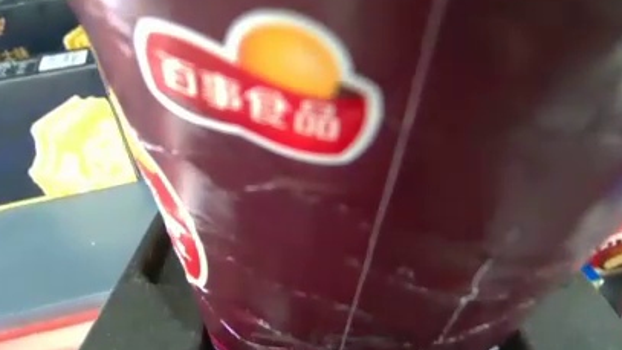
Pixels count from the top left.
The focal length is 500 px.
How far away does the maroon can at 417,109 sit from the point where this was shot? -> 3.8 centimetres
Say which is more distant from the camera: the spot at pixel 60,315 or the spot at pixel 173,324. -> the spot at pixel 60,315
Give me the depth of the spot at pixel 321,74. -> 3.7 centimetres
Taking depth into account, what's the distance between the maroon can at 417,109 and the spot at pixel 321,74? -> 0.8 centimetres
